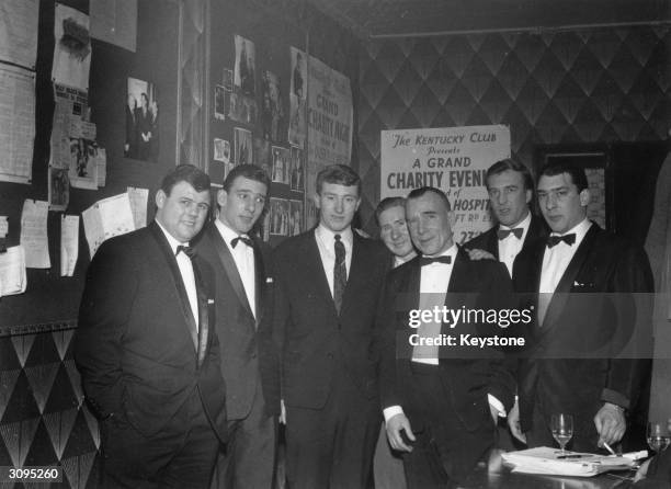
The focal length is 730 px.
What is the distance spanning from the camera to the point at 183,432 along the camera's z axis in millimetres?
2553

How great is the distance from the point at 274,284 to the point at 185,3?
1319 mm

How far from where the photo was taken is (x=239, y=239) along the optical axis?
9.74 feet

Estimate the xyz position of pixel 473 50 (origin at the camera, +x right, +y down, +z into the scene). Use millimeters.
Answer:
(929, -1307, 4957)

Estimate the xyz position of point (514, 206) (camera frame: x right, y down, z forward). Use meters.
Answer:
(0.85, -0.18, 3.47)

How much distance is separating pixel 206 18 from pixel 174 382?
5.69ft

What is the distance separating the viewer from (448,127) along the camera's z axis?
4965 mm

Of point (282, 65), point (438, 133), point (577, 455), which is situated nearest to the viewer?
point (577, 455)

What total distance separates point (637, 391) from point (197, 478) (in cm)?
163

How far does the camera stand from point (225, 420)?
9.11ft

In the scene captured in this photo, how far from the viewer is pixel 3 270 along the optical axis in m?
2.26

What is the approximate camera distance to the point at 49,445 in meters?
2.49

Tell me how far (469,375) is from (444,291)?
13.4 inches

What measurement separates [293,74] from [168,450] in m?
2.45

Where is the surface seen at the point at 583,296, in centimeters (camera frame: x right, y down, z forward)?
(94, 20, 276)

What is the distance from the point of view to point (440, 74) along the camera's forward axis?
501 cm

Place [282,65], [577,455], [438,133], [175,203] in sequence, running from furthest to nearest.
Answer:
1. [438,133]
2. [282,65]
3. [175,203]
4. [577,455]

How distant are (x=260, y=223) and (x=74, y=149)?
1.46m

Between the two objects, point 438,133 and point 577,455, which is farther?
point 438,133

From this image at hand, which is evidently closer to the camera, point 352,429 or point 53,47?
point 53,47

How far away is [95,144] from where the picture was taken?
8.66 ft

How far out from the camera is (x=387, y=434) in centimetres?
300

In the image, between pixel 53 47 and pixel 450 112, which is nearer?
pixel 53 47
